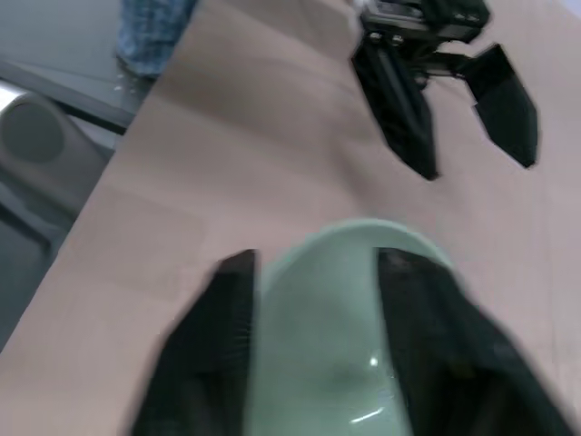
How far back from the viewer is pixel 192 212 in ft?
0.68

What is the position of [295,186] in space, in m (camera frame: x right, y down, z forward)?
(0.006, -0.021, 0.238)

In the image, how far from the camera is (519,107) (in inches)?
8.24

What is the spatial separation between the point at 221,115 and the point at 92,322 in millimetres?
142

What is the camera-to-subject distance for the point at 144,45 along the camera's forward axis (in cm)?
84.9

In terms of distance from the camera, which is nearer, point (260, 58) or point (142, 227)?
point (142, 227)

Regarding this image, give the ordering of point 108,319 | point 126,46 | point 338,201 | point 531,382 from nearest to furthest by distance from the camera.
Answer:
point 531,382 → point 108,319 → point 338,201 → point 126,46

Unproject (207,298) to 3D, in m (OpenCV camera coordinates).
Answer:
(-0.016, 0.016, 0.072)

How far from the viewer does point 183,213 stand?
20.5 cm

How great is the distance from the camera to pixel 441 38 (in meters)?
0.20

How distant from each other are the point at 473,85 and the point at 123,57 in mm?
897

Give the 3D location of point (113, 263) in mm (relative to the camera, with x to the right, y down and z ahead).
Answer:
(-88, 23, 181)

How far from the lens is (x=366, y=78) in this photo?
20.4 cm

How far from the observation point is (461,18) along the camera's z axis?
19.5cm

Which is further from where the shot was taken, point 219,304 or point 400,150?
point 400,150

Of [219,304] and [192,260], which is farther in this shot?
[192,260]

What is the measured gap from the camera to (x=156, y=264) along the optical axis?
0.19 m

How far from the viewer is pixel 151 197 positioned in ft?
0.65

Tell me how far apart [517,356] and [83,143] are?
1.477 feet

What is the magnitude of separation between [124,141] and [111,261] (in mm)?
69

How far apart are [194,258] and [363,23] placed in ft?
0.51

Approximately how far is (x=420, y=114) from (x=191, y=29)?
0.17 metres

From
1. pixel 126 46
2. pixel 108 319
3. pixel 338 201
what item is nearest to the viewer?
pixel 108 319
